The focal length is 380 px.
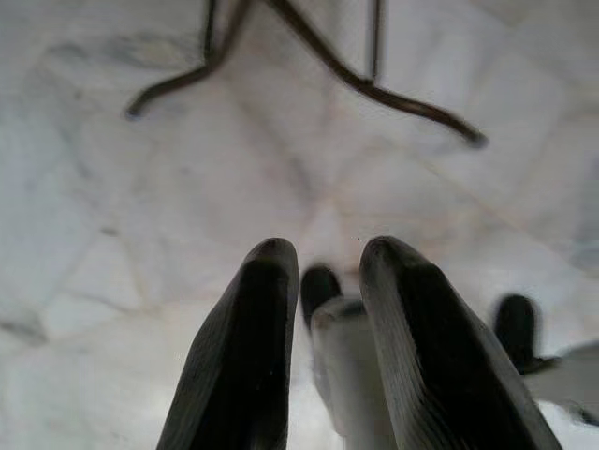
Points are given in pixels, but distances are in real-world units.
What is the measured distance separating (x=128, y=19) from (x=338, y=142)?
568 millimetres

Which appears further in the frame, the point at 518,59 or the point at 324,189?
the point at 518,59

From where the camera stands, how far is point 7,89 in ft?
2.784

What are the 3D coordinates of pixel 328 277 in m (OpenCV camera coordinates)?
(0.041, 0.090, 0.637)

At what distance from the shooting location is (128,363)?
0.672 metres

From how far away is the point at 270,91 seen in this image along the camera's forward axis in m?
0.738

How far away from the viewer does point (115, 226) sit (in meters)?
0.718

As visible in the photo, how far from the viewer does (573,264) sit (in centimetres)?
63.9

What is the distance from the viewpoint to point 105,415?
0.669m

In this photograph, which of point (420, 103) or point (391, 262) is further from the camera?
point (420, 103)

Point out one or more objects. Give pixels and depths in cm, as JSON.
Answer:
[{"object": "floor", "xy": [141, 207], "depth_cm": 71.9}]

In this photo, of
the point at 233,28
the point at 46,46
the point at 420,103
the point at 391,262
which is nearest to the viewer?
the point at 391,262

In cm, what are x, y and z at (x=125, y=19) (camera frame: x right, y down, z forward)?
(-39.6, -45.6, 84.1)

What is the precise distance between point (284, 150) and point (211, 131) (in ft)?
0.532

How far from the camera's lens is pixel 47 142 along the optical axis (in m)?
0.820

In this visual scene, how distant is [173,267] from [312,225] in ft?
0.852

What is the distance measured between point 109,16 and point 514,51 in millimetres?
898

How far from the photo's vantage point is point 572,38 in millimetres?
839
